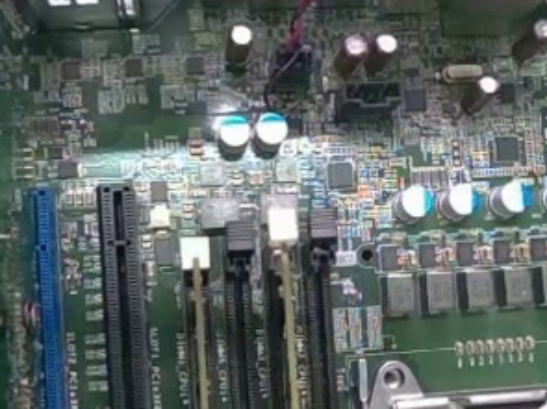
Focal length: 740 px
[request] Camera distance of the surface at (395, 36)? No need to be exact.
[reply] I'd estimate 20 cm.
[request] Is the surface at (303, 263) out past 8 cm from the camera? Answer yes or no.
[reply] Yes.
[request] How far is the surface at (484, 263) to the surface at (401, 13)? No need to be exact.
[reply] About 7 cm.
